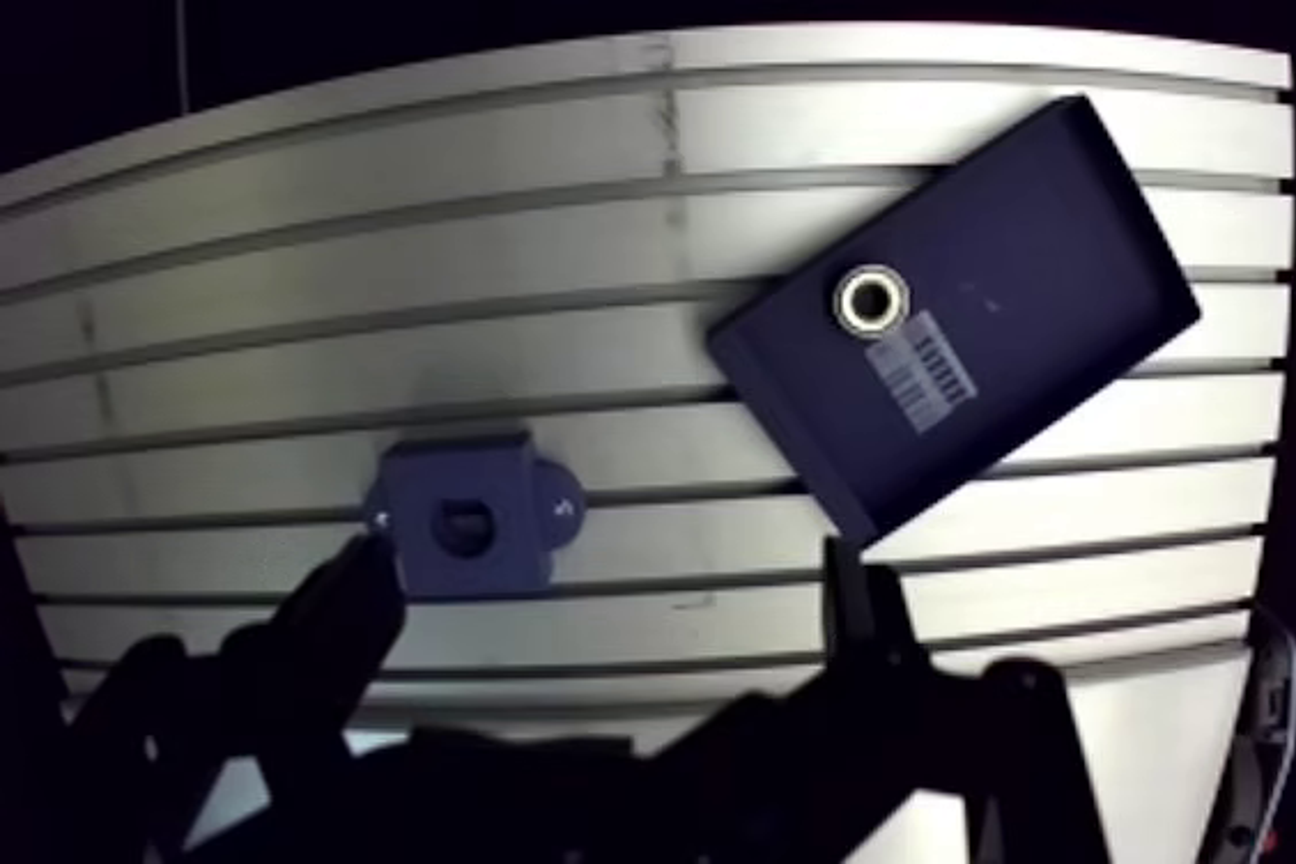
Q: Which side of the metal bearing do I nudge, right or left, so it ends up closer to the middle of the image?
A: Right
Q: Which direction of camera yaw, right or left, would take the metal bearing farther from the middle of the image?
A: Left
